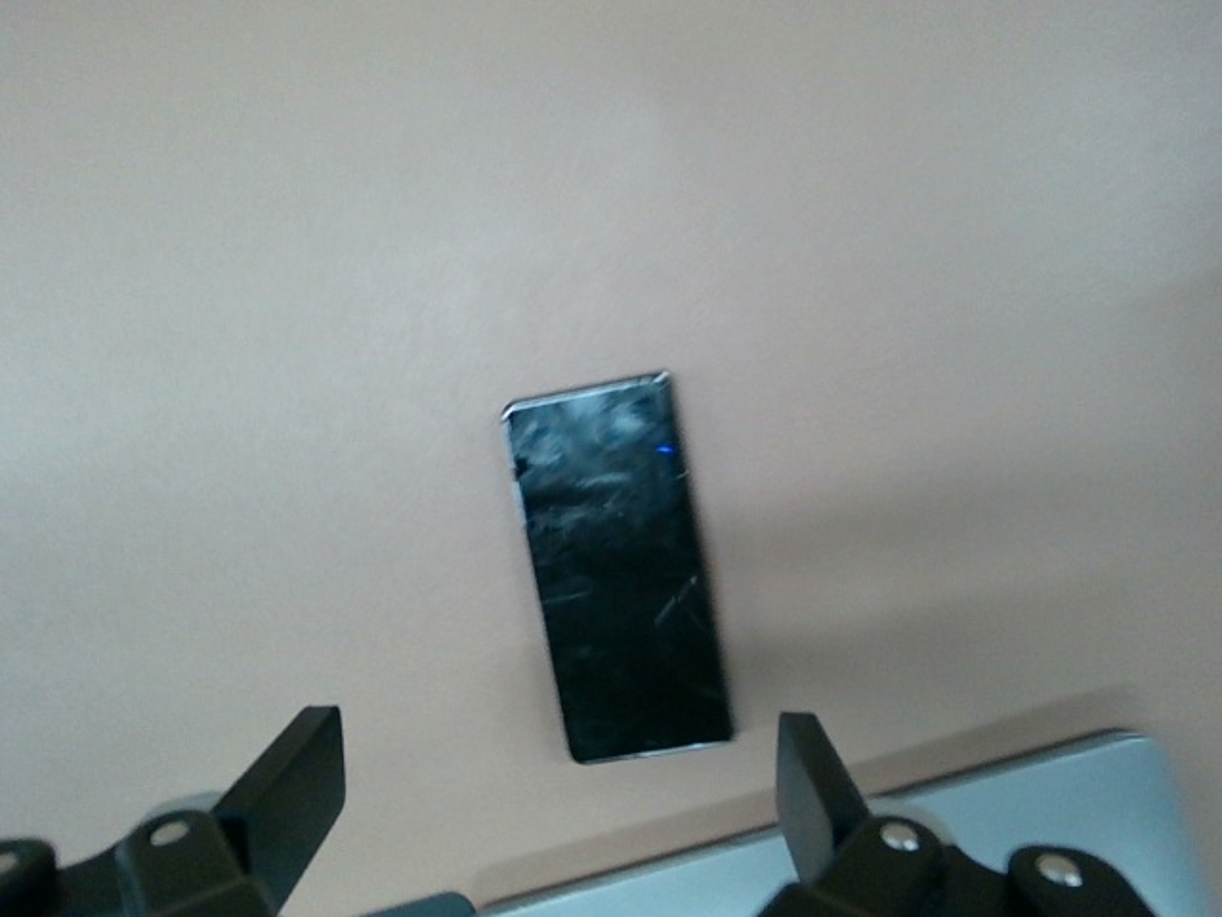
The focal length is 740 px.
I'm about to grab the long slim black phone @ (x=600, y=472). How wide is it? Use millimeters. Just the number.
68
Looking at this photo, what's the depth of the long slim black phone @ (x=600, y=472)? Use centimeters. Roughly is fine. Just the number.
31
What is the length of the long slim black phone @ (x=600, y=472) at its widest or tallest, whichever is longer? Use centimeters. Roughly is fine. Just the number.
16
